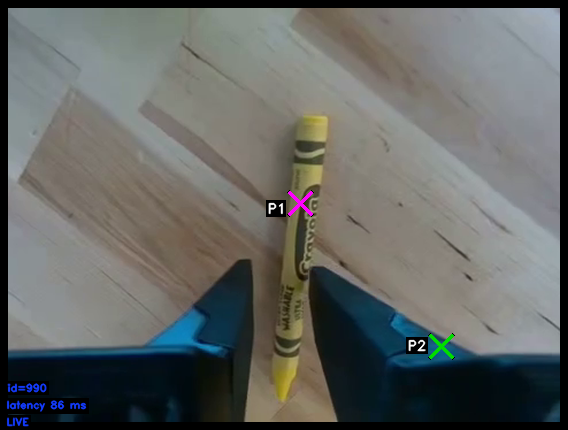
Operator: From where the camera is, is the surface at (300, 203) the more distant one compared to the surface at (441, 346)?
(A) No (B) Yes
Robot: B
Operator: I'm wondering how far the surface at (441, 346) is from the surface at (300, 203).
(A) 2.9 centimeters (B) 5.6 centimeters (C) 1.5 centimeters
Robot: B
